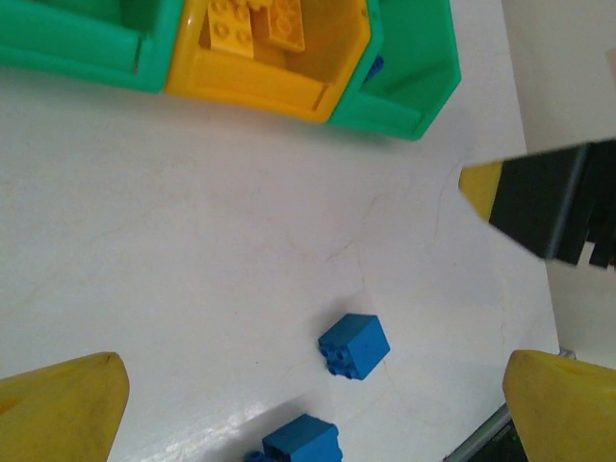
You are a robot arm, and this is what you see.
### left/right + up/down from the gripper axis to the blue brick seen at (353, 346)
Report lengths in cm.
Right: 3.0cm; down: 12.0cm.

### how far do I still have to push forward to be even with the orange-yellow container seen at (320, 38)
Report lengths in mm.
234mm.

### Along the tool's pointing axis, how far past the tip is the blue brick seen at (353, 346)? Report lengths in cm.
13.9cm.

